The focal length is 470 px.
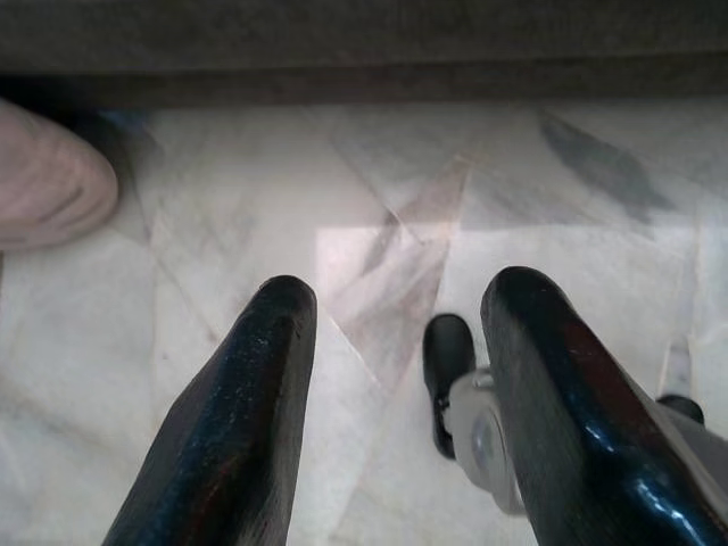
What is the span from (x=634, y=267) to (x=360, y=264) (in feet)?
1.263

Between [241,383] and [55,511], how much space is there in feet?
2.765

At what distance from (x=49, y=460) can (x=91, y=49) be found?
60.3 centimetres

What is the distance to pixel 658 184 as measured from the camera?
25.76 inches

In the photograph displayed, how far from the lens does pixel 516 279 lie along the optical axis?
9.3 centimetres

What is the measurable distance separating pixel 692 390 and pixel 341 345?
0.480 meters

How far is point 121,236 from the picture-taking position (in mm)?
717

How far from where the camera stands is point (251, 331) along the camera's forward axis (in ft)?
0.241

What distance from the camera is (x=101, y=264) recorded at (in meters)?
0.715

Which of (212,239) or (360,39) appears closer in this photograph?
(360,39)

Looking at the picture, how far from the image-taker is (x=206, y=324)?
27.13 inches

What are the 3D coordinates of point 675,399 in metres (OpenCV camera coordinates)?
(0.409, 0.175, 0.618)

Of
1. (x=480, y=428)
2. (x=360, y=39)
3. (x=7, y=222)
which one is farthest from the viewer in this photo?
(x=7, y=222)

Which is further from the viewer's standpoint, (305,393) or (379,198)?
(379,198)

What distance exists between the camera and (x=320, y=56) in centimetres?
45.0

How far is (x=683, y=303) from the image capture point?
634 millimetres

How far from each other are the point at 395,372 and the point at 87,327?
0.478 m

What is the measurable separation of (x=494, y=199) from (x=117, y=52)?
49.1 centimetres

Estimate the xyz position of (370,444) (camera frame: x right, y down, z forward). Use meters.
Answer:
(0.000, 0.244, 0.644)

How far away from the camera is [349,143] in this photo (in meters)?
0.703

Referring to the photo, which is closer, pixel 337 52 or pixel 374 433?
pixel 337 52

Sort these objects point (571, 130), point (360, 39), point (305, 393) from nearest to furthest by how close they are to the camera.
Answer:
point (305, 393) < point (360, 39) < point (571, 130)

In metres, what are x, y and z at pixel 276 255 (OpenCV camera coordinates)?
(-0.139, -0.021, 0.691)
